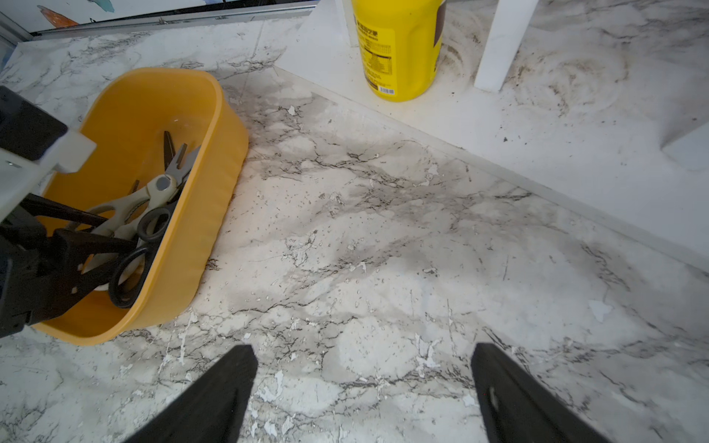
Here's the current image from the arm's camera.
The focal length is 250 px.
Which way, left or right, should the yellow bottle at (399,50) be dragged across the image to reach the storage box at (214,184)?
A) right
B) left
B
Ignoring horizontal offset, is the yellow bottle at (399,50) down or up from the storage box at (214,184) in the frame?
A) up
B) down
A
